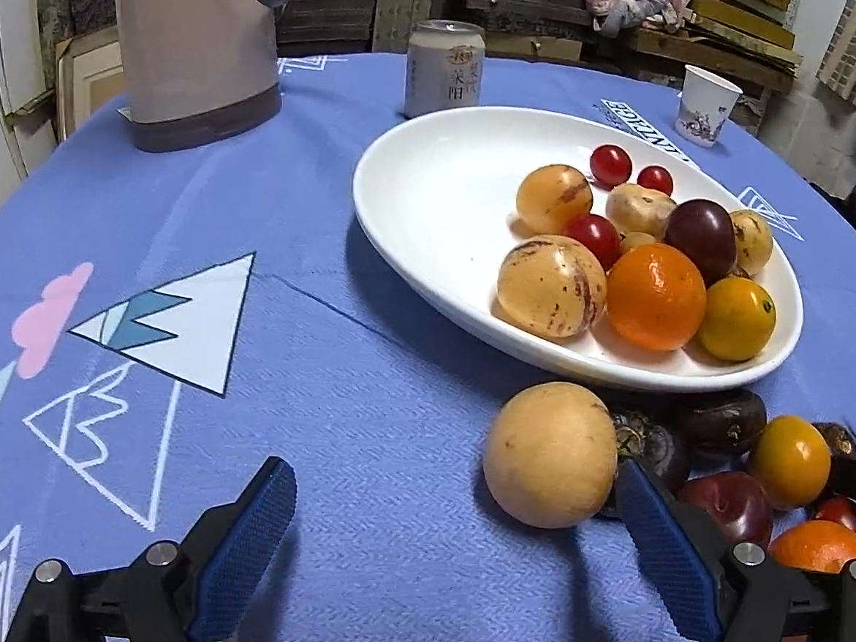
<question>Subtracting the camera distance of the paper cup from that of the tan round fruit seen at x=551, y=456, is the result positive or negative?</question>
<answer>Negative</answer>
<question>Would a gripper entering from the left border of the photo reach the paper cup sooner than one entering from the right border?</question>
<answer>No</answer>
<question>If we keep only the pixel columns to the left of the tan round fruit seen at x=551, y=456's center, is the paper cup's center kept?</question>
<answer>No</answer>
